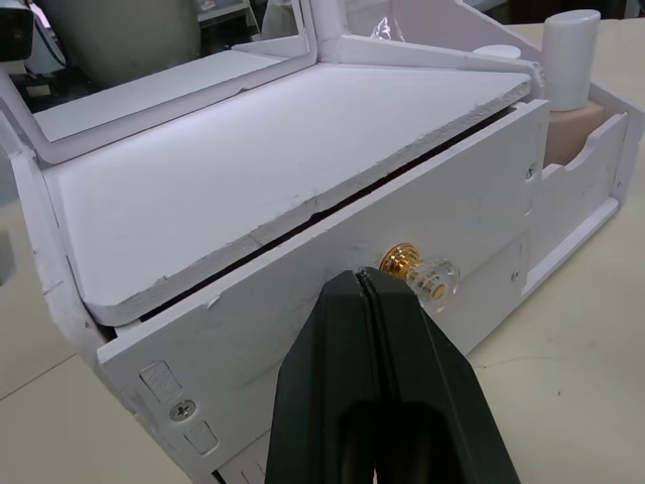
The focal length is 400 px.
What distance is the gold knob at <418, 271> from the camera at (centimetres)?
11.0
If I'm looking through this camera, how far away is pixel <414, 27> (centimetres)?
28.8
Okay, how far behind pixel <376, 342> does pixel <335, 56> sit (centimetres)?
14.1
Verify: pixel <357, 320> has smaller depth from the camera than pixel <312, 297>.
yes
